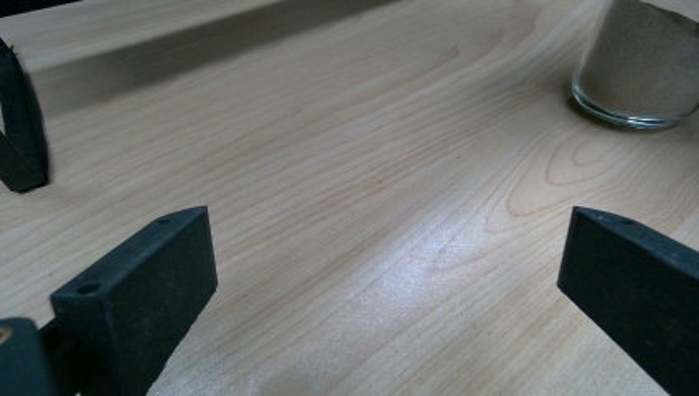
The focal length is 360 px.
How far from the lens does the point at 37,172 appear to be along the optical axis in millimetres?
182

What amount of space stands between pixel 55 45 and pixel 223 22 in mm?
143

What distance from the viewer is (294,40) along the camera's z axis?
0.995ft

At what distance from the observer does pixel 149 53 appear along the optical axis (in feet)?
0.958

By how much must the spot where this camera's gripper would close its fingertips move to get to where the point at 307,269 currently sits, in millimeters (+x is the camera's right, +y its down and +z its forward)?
(-27, 22, 34)

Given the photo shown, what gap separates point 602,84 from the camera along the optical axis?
8.07 inches

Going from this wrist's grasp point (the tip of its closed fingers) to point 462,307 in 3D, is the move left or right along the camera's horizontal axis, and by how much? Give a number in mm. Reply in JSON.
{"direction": "right", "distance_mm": 33}

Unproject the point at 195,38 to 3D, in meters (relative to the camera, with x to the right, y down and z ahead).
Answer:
(-0.135, -0.140, 0.311)

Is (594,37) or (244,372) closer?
(244,372)

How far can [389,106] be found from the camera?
0.753ft

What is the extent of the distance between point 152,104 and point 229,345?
183 mm

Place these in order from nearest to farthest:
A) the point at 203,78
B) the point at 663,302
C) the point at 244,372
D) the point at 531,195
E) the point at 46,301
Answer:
the point at 663,302 < the point at 244,372 < the point at 46,301 < the point at 531,195 < the point at 203,78

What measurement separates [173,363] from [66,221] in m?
0.098

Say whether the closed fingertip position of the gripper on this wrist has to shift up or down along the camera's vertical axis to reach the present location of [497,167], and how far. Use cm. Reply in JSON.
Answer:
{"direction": "up", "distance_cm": 2.4}

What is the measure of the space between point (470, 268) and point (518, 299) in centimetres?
2.1

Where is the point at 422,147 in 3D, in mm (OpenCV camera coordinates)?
(41, -28, 200)

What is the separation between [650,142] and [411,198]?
0.144m

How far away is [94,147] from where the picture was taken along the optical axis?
0.676 ft

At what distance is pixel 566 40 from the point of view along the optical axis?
292 millimetres

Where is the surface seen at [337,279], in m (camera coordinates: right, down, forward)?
(-0.005, 0.032, 0.144)

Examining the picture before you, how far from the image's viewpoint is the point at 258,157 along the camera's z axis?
0.197 m

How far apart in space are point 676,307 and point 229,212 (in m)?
0.158

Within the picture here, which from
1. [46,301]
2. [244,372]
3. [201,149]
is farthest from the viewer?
[201,149]

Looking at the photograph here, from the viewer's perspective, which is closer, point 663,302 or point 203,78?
point 663,302

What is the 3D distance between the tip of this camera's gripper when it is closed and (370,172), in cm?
7.6

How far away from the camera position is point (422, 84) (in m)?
0.247

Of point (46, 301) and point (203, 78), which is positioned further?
point (203, 78)
